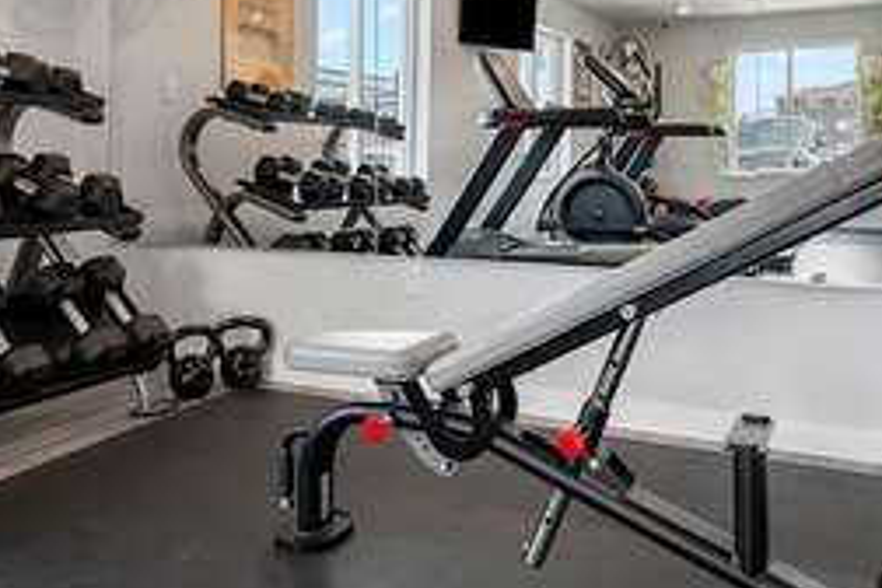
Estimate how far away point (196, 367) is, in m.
3.718
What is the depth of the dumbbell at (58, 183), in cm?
323.2
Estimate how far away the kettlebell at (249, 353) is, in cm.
393.2
